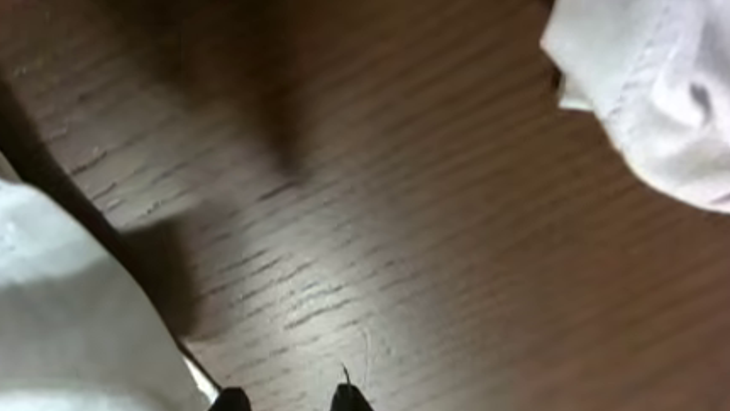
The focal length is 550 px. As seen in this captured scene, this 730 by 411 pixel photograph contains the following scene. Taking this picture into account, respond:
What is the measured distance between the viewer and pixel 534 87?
0.384ft

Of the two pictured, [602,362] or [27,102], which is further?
[602,362]

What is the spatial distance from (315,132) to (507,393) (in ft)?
0.32

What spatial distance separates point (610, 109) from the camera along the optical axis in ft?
0.34

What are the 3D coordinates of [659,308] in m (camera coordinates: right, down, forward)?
(0.076, 0.027, 0.154)

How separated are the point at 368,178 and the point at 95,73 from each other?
2.27 inches

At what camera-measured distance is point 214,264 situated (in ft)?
0.40

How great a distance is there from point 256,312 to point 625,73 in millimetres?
89

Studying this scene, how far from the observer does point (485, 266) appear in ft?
0.45

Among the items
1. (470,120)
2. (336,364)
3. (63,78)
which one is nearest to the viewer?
(63,78)

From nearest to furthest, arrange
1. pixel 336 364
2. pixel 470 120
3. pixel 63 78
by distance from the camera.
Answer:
pixel 63 78 < pixel 470 120 < pixel 336 364

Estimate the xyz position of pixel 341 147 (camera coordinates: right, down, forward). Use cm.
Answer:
(-0.5, -1.2, 11.4)

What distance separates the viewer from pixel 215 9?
0.317 feet

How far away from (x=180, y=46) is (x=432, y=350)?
97 mm

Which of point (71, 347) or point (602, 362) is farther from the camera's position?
point (602, 362)

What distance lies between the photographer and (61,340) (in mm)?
118

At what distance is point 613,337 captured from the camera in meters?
0.16

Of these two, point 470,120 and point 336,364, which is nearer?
point 470,120

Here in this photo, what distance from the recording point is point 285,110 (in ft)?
0.35

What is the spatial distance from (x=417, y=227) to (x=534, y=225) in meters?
0.03

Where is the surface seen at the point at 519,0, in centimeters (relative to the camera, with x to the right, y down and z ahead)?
(2.8, -3.8, 10.8)

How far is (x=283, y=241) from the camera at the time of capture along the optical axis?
121 millimetres

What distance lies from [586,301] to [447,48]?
7.8cm
